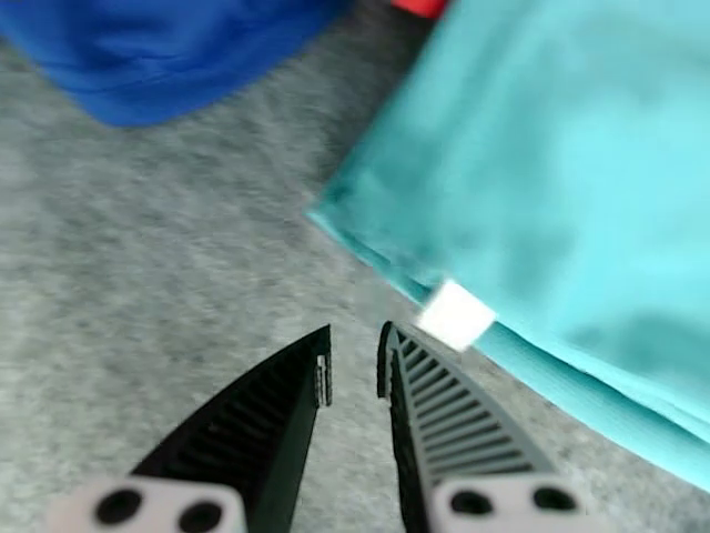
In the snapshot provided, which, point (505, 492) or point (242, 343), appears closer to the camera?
point (505, 492)

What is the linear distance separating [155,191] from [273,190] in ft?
0.10

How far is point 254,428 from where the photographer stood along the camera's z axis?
0.305 ft

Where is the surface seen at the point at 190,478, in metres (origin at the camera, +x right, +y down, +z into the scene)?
(-0.024, 0.034, 0.079)

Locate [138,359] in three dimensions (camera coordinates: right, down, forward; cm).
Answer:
(-6.2, 2.9, 15.0)

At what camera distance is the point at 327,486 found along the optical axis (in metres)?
0.16

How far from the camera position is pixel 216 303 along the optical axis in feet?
0.48

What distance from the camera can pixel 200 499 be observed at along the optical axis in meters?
0.07

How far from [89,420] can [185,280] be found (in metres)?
0.05

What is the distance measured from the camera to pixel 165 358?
0.15m

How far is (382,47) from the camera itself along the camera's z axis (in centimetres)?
12.8

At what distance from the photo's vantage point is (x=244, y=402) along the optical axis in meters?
0.10

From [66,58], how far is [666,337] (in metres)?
0.15

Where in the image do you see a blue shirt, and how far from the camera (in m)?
(143, 56), 0.114 m

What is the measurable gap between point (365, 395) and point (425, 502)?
0.07m

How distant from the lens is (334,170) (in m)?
0.14

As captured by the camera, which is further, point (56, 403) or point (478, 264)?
point (56, 403)
